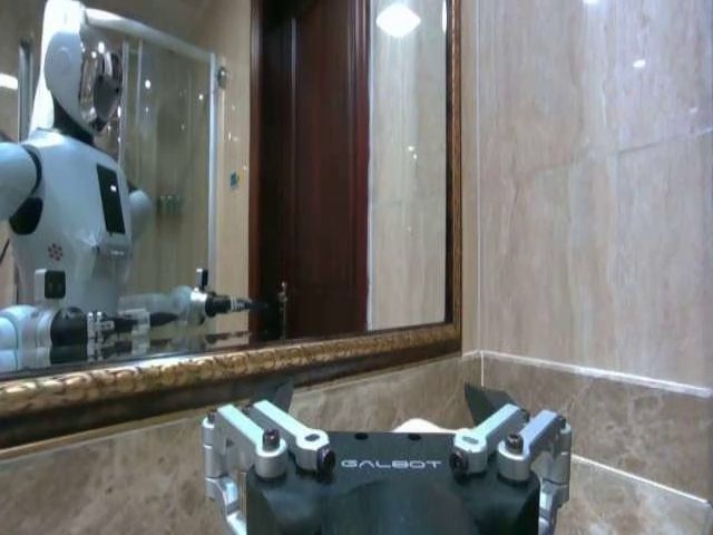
### How far away does the spot at (253, 168) sit from the point where this was shot?
(A) 109 cm (B) 162 cm (C) 363 cm (D) 243 cm
(B)

### Tell me the distance between the camera and the spot at (368, 264).
(A) 25 cm (B) 52 cm (C) 107 cm (D) 12 cm
(C)

### Find the distance between the spot at (607, 245) and the spot at (253, 168).
(A) 36 cm (B) 139 cm (C) 70 cm (D) 18 cm
(B)

### Depth to the spot at (188, 133), please.
(A) 211 cm (B) 322 cm
(A)

